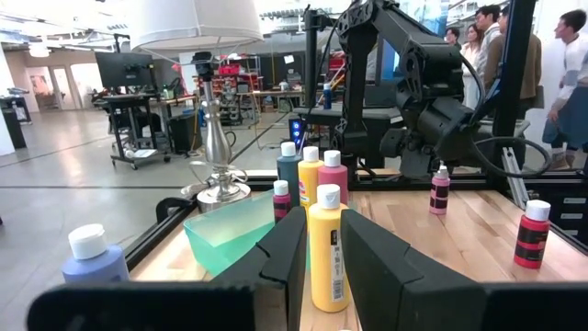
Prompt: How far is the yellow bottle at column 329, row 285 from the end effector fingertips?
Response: 28.9 centimeters away.

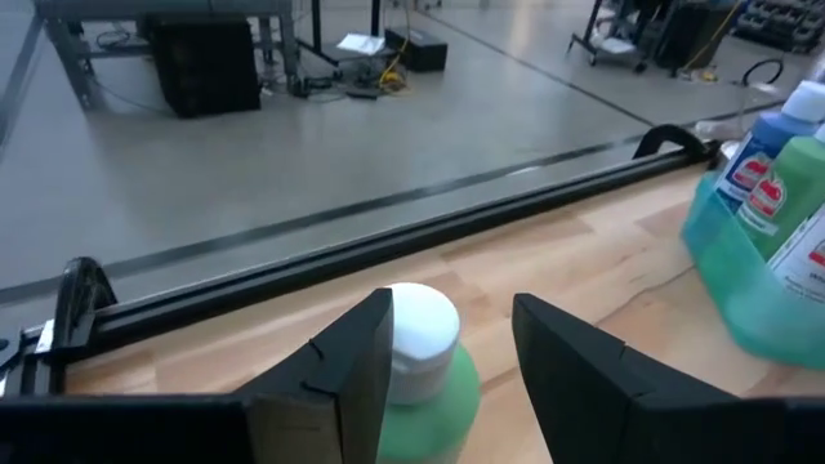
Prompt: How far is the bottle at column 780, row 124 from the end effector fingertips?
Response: 37.3 centimeters away.

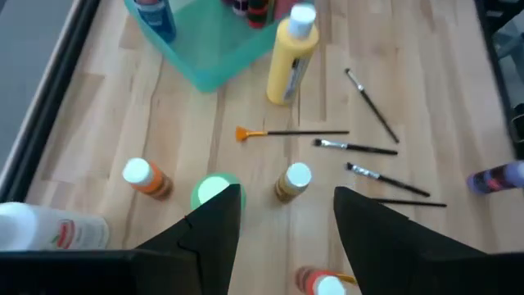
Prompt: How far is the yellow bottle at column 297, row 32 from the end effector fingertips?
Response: 23.4 centimeters away.

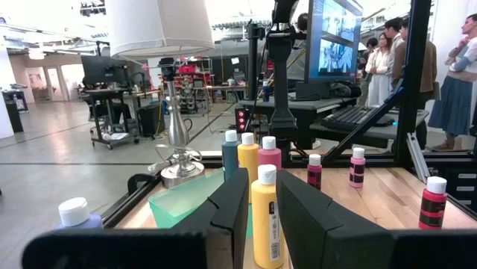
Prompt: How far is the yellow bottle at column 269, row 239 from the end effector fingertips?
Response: 28.8 centimeters away.

